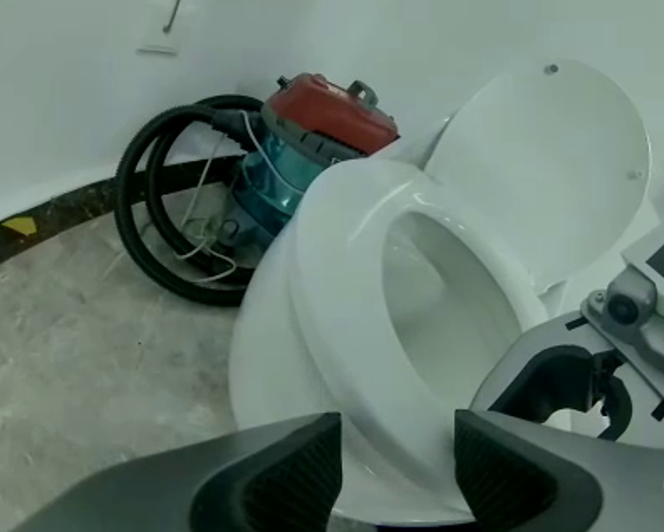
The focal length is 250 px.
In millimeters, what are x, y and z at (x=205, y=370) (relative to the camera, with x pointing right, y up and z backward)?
(-248, -190, -459)

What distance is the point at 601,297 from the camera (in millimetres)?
90

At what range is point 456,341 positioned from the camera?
1.229 feet

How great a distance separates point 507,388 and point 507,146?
408 mm

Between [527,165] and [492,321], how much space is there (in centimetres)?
27.9

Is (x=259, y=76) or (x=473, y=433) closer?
(x=473, y=433)

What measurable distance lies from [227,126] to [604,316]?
66.7cm

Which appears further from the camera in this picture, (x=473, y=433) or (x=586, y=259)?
(x=586, y=259)

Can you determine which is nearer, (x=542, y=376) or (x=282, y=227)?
(x=542, y=376)

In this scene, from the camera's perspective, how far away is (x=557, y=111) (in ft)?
0.950

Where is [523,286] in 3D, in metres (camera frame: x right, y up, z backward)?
(0.298, -0.028, -0.321)

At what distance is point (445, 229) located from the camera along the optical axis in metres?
0.338

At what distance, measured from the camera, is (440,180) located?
1.304ft

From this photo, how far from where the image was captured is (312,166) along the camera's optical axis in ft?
1.643

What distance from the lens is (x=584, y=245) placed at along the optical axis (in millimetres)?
303

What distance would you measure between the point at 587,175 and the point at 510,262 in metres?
0.225

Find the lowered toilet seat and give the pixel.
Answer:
(342, 331)

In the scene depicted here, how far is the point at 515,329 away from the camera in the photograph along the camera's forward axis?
280mm
